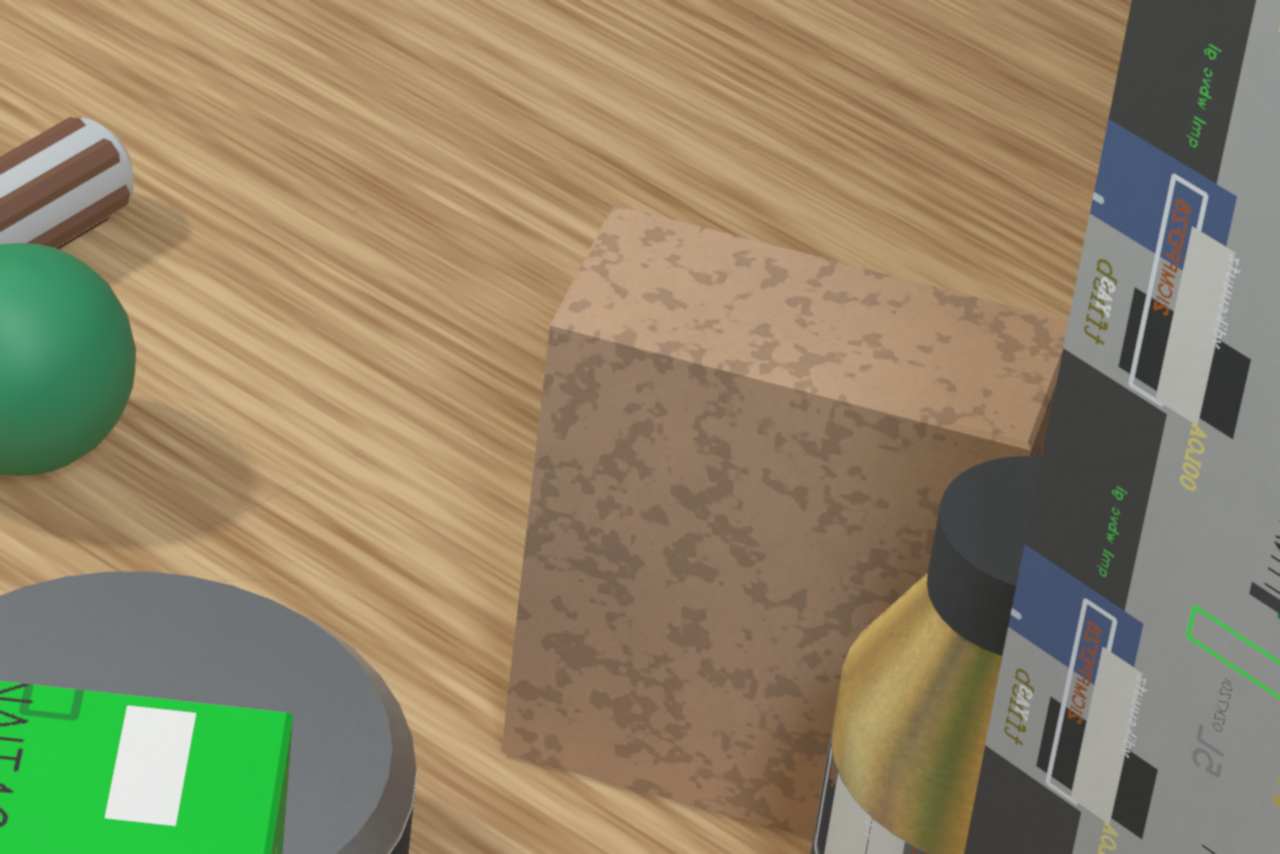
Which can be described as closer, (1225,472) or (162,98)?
(1225,472)

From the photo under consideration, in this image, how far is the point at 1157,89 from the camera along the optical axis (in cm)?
58.1

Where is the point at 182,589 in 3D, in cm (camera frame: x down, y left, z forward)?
(2.6, 7.2, 77.5)

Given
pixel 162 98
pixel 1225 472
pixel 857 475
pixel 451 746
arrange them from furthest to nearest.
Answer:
pixel 162 98 → pixel 451 746 → pixel 857 475 → pixel 1225 472

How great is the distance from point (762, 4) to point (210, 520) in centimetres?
20.0

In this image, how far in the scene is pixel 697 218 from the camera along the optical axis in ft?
3.04

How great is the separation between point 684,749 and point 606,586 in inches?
1.31

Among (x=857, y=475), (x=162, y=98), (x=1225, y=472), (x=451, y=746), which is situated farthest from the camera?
(x=162, y=98)

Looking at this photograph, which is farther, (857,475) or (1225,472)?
(857,475)

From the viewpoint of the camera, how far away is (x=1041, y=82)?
3.195 ft

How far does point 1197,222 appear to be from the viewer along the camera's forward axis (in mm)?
585

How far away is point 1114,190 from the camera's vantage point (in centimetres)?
59.2

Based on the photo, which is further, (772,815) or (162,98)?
(162,98)

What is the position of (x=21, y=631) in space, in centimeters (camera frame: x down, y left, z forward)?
(3.2, 9.6, 76.3)

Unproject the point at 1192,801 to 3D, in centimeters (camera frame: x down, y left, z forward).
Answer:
(4.8, -7.0, 62.7)

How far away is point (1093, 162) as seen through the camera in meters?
0.95

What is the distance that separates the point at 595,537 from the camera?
771 mm

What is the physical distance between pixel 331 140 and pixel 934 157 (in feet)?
0.38

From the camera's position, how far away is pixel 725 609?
0.77m

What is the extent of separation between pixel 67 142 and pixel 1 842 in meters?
0.36

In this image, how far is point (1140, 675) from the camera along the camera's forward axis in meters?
0.62

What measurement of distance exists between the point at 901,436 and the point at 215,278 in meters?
0.20

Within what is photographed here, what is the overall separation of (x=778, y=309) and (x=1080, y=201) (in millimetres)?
199
